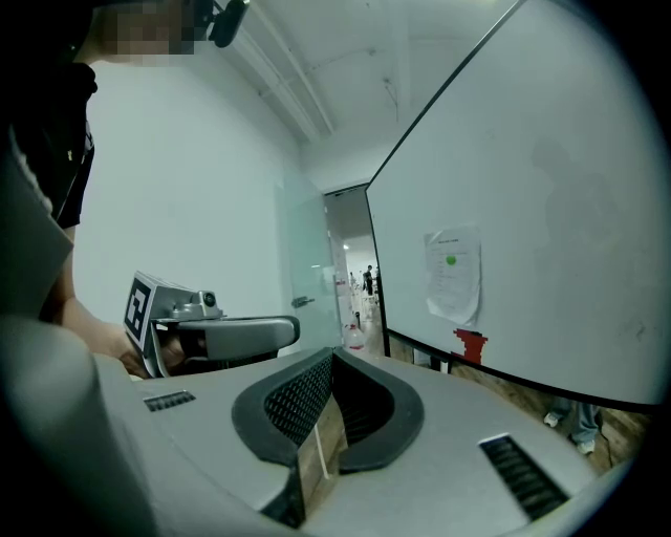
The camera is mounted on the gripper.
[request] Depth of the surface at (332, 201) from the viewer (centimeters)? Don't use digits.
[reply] Two hundred thirty-five centimetres.
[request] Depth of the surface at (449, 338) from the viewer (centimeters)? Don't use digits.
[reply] Forty-four centimetres.
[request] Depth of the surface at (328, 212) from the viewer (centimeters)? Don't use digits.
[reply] Two hundred eleven centimetres.
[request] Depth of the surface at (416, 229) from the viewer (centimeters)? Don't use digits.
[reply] Fifty-seven centimetres.
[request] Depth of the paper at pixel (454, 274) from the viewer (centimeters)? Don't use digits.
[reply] Forty-two centimetres.
